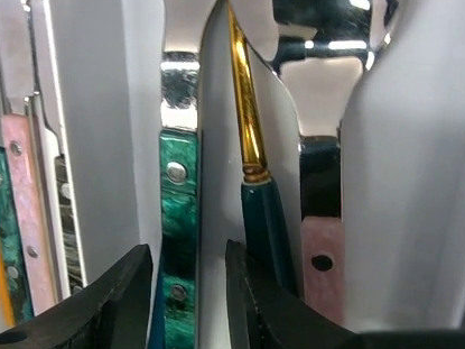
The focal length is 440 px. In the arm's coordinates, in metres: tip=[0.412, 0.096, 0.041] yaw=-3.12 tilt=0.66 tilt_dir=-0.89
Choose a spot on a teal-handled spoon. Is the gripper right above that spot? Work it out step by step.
Teal-handled spoon: at (177, 203)
Spot straight below the gripper: (188, 251)
Offset right in the image ≈ -0.001 m
Offset up in the image ≈ 0.018 m
Image right, in the arm's axes = (cos(yaw), sin(yaw)) = (cos(-3.12), sin(-3.12)) = (-1.000, -0.022)
Image up, in the arm's axes = (-sin(yaw), cos(yaw)) = (0.022, -1.000)
Move = offset right × image right + offset up × image up = -0.001 × (-1.000, -0.022) + 0.018 × (0.022, -1.000) = (0.001, -0.018) m
Goal = tip + move = (0.412, 0.096) + (0.001, -0.018) = (0.413, 0.078) m
Length of the move = √(0.001² + (-0.018)²) = 0.018 m
Lined up (within 0.02 m)? 0.018 < 0.02, so yes
